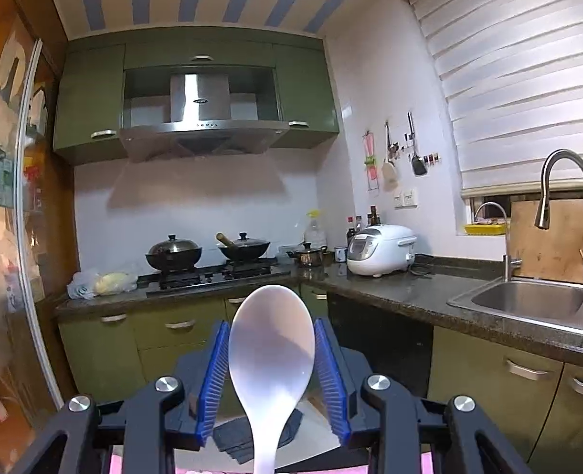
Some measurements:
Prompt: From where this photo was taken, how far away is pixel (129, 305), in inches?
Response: around 46.4in

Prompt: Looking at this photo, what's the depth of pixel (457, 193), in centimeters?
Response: around 122.0cm

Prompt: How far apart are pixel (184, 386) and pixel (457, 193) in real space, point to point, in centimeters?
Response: around 143.0cm

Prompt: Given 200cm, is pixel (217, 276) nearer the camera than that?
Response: yes

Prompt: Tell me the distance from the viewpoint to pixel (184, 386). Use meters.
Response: around 0.074m

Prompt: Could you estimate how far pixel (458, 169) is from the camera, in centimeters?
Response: around 122.3cm

